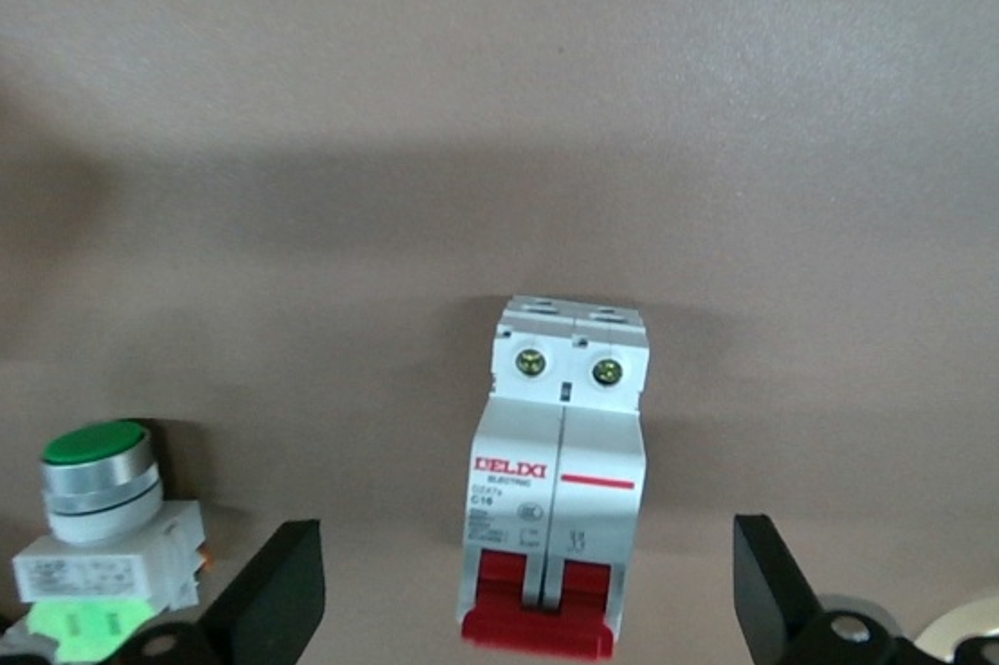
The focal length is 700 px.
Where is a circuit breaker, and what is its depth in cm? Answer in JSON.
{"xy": [556, 496], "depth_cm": 14.5}
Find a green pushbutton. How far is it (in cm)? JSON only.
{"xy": [100, 514], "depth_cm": 19.4}
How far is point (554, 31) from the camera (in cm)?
18.7
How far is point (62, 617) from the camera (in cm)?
19.7
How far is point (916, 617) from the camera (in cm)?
22.1
